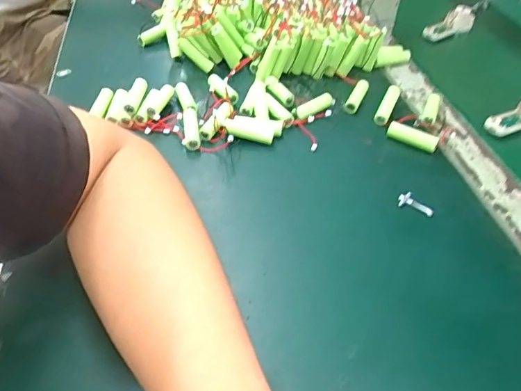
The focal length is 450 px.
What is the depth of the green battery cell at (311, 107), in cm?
48.5
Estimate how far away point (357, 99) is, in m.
0.502
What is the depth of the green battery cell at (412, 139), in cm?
45.9
